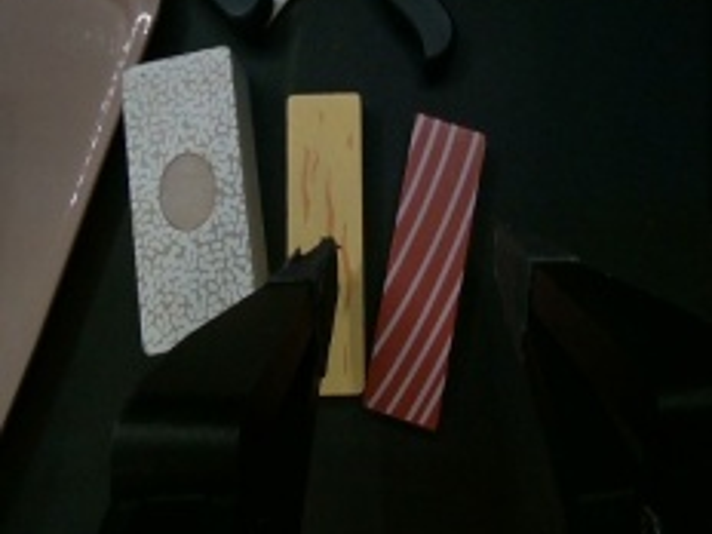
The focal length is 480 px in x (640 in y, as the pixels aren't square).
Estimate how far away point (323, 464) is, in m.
0.177
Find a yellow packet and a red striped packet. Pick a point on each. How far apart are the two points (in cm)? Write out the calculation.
Yellow packet: at (326, 164), depth ≈ 17.1 cm
Red striped packet: at (431, 262), depth ≈ 17.0 cm
Offset across the image ≈ 4.5 cm
Depth offset = 17.1 - 17.0 = 0.1 cm
Distance = √(offset across the image² + depth offset²) = √(4.5² + 0.1²) = 4.5 cm
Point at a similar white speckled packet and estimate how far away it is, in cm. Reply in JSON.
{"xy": [191, 191], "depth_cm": 16.4}
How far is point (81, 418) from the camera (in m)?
0.177
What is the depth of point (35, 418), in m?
0.178
